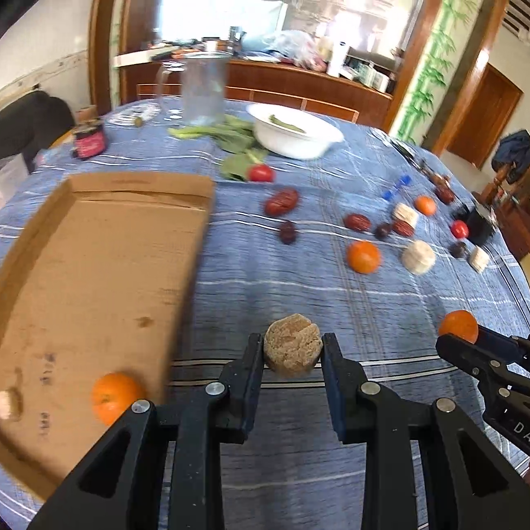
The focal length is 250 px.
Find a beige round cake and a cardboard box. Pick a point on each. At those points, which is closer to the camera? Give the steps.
Beige round cake: at (292, 341), depth ≈ 11.3 cm
Cardboard box: at (84, 299), depth ≈ 15.8 cm
Comparison: 11.3 < 15.8
Answer: beige round cake
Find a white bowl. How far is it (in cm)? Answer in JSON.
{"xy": [310, 144], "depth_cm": 31.9}
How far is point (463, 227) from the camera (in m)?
0.321
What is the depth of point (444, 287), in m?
0.261
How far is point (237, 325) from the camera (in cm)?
18.3
